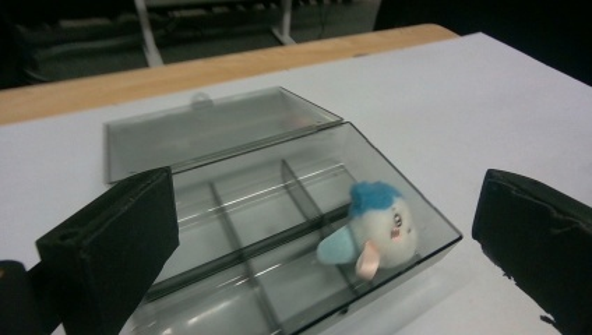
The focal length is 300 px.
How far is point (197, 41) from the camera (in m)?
1.731
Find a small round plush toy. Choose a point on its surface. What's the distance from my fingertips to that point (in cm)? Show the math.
Where the fingertips would meet: at (321, 187), depth ≈ 11.4 cm
Small round plush toy: at (374, 240), depth ≈ 17.7 cm
Forward = object depth - fingertip depth = 17.7 - 11.4 = 6.3 cm
Right of the fingertips ≈ 3.6 cm
Down from the fingertips ≈ 3.5 cm
Straight-line distance = √(forward² + right² + down²) = √(6.3² + 3.6² + 3.5²) = 8.1 cm
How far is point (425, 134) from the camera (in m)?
0.326
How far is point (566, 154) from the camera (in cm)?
32.8
